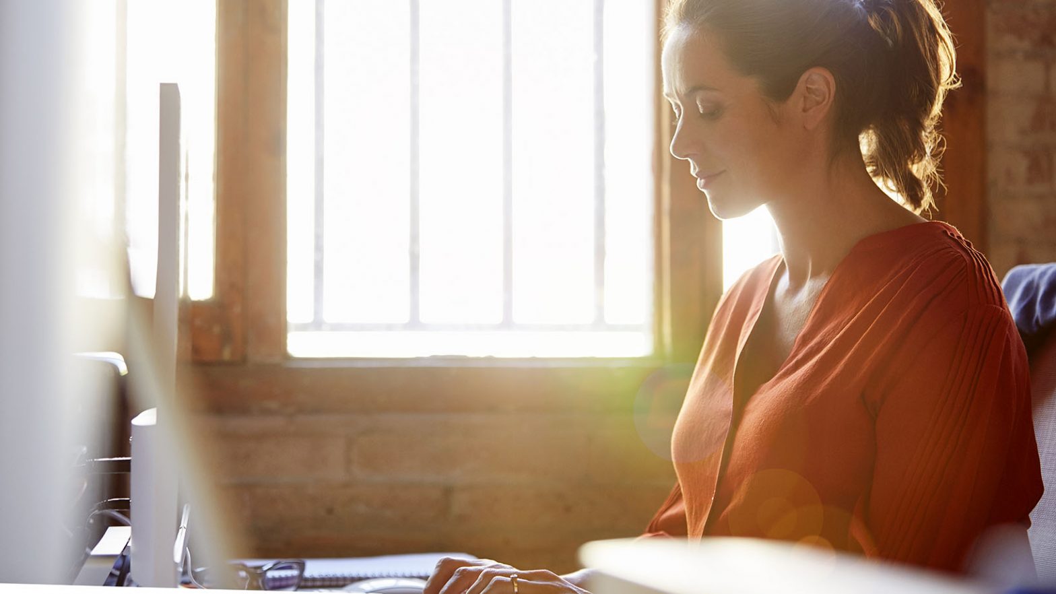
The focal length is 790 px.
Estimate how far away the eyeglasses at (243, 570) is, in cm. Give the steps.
Edges: (182, 572), (304, 575)
Real size ~ 20.0 cm
Apparent size = sqrt((304 - 182)**2 + (575 - 572)**2) = 122 px
Distance = focal length * real size / apparent size = 790 * 20.0 / 122 = 129.5 cm
